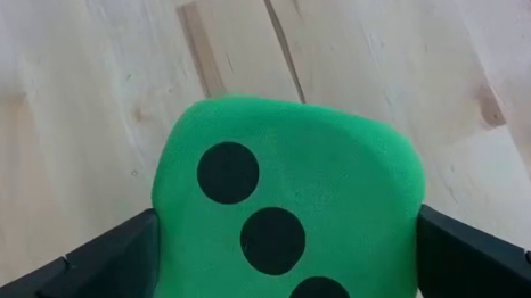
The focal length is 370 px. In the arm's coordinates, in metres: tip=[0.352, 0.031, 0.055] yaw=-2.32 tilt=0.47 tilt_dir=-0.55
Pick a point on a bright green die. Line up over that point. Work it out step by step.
Bright green die: pixel (287, 190)
Going straight down, the gripper lands at: (292, 228)
Gap right in the picture ≈ -0.001 m
Gap up in the picture ≈ 0.011 m
Picture right, in the arm's axes = (cos(yaw), sin(yaw)) = (cos(-2.32), sin(-2.32)) = (-0.681, -0.732)
Picture up, in the arm's axes = (-sin(yaw), cos(yaw)) = (0.732, -0.681)
Move = gap right × picture right + gap up × picture up = -0.001 × (-0.681, -0.732) + 0.011 × (0.732, -0.681) = (0.009, -0.007) m
New position = tip + move = (0.352, 0.031) + (0.009, -0.007) = (0.361, 0.024) m
Length of the move = √(0.009² + (-0.007)²) = 0.011 m
Lined up before the move (within 0.02 m)? 0.011 < 0.02, so yes
